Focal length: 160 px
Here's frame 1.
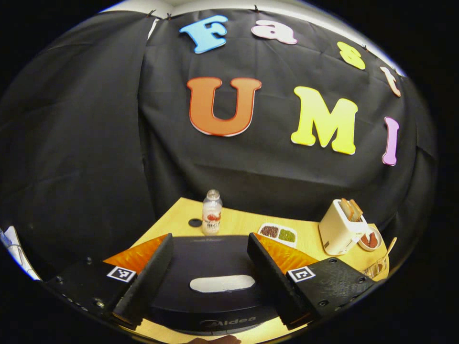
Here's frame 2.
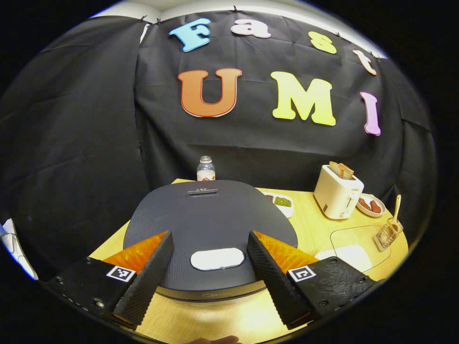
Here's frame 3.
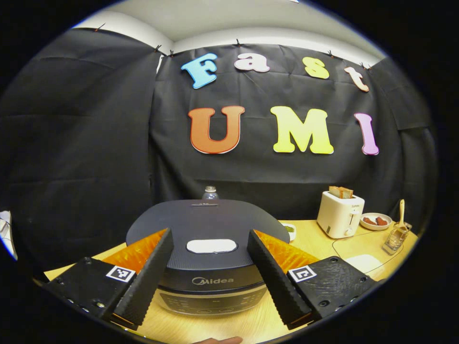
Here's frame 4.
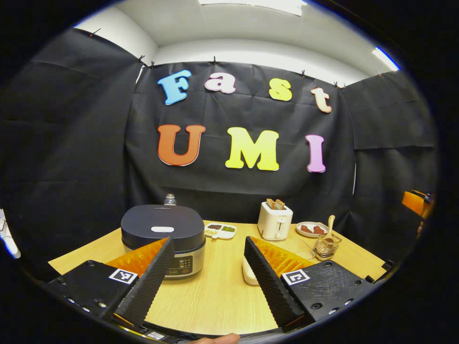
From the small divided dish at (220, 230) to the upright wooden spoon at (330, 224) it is 515 millimetres.
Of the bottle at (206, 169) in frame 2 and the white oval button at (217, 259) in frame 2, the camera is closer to the white oval button.
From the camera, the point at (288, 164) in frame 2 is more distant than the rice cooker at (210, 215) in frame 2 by 537 millimetres.
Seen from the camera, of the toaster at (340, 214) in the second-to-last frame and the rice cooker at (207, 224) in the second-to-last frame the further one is the toaster.
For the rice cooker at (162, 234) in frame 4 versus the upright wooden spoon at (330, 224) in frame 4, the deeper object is the upright wooden spoon.
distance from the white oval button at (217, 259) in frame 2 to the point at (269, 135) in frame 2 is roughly 680 millimetres
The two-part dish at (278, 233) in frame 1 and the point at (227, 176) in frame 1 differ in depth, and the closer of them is the two-part dish at (278, 233) in frame 1.
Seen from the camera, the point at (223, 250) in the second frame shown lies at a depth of 136 millimetres.
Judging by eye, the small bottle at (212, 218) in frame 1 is 461 millimetres from the camera.
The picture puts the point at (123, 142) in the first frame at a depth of 564 millimetres.
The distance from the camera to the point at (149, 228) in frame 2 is 160 millimetres.
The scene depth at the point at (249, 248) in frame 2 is 135 millimetres.
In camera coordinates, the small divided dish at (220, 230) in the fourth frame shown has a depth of 689 millimetres.
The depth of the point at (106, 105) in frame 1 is 433 millimetres.
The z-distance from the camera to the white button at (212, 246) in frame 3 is 142 millimetres.
